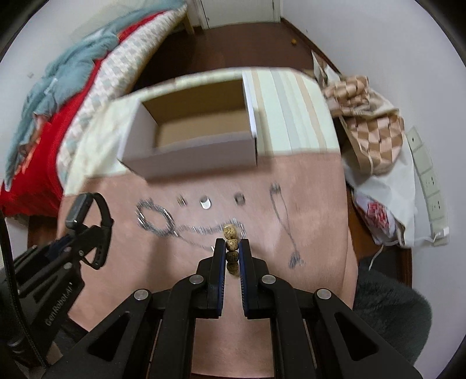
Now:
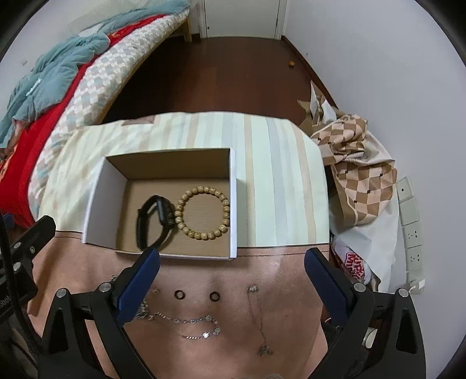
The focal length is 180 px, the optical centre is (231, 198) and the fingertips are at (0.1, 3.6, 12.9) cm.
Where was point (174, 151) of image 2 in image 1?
[197, 85]
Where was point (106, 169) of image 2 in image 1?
[139, 109]
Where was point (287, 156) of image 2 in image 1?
[290, 89]
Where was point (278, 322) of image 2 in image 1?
[305, 225]
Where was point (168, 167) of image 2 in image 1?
[192, 104]
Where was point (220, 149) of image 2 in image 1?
[234, 80]
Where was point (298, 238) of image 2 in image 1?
[309, 144]
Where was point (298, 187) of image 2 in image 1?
[303, 110]
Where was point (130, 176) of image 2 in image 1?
[160, 119]
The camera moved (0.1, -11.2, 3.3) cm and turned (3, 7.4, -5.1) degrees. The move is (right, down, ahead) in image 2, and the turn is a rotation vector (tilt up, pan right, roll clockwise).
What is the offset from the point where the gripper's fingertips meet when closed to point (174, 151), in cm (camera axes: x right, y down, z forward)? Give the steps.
In image 1: (197, 85)
Lens distortion: too large to triangulate
Depth: about 20.1 cm
Right of the camera: about -6.8 cm
Down from the camera: about -5.6 cm
From the fingertips = (right, down, depth) - fingertips = (-6.8, -5.6, 20.1) - (0.1, 3.6, 12.9) = (-6.9, -9.2, 7.2) cm
Would the fingertips close on that exact spot? no
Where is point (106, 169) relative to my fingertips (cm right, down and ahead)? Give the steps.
In image 1: (139, 109)
Lens distortion: too large to triangulate
Depth: about 20.0 cm
Right of the camera: about -17.2 cm
Down from the camera: about -3.9 cm
From the fingertips = (right, down, depth) - fingertips = (-17.2, -3.9, 20.0) - (0.1, 3.6, 12.9) = (-17.3, -7.5, 7.1) cm
Would the fingertips close on that exact spot? no
